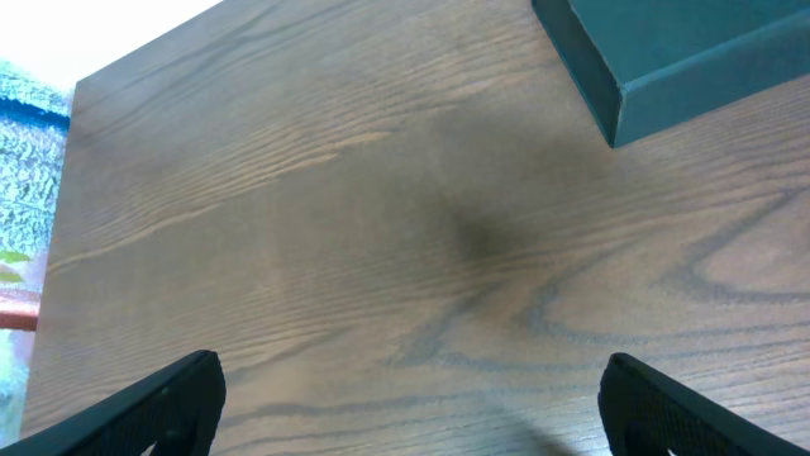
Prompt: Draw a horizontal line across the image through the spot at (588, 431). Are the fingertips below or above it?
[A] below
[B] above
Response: B

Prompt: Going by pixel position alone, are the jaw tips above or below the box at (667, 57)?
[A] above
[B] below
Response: B

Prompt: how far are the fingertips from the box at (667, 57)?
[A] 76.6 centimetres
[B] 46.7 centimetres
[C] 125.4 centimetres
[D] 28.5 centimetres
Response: D

